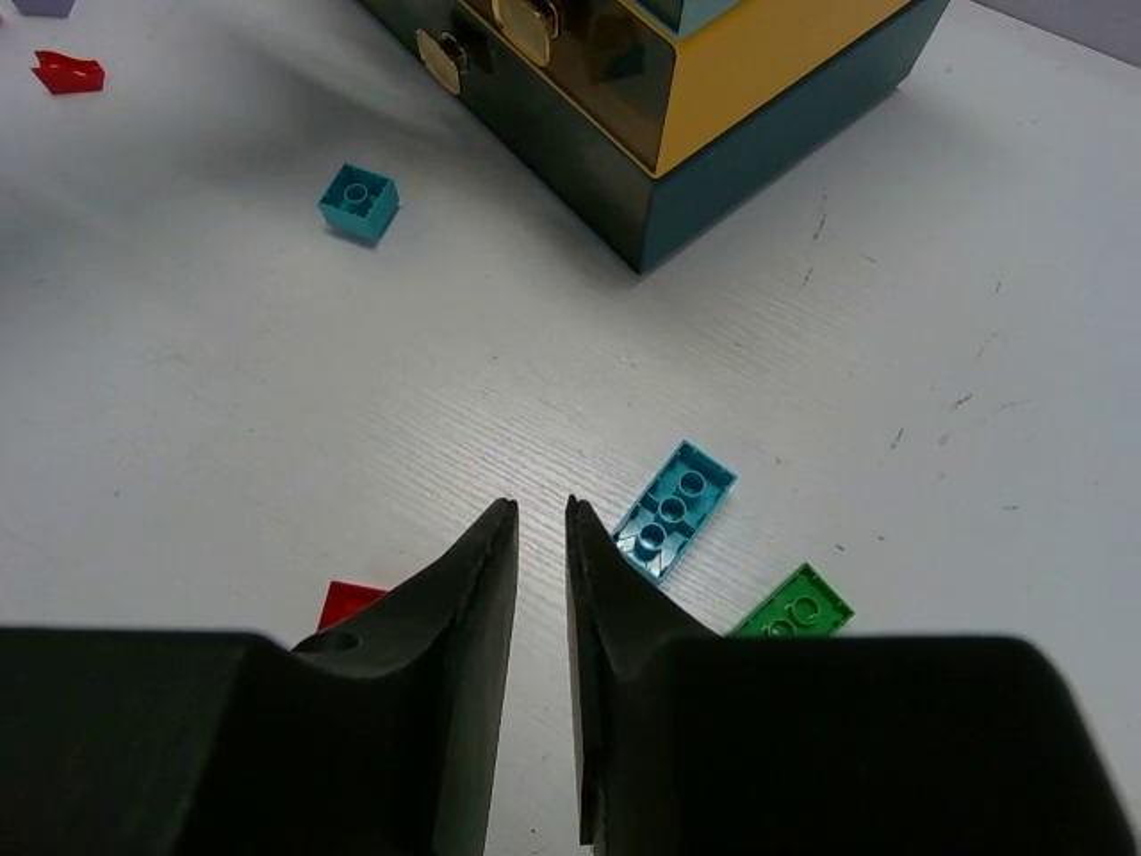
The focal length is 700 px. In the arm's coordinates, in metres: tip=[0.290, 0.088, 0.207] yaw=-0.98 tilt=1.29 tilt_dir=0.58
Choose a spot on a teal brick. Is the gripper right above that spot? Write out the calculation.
Teal brick: at (674, 510)
Where the gripper would land: (553, 633)
Gap right in the picture: about 0.058 m
Gap up in the picture: about 0.056 m
Picture right, in the arm's axes = (cos(yaw), sin(yaw)) = (cos(-0.98), sin(-0.98)) = (0.557, -0.830)
Picture up, in the arm's axes = (-sin(yaw), cos(yaw)) = (0.830, 0.557)
Move = gap right * picture right + gap up * picture up = 0.058 * (0.557, -0.830) + 0.056 * (0.830, 0.557) = (0.079, -0.017) m
New position = tip + move = (0.290, 0.088) + (0.079, -0.017) = (0.369, 0.071) m
Distance to move = sqrt(0.079^2 + (-0.017)^2) = 0.081 m
Lined up (within 0.02 m)? 0.081 >= 0.02, so no
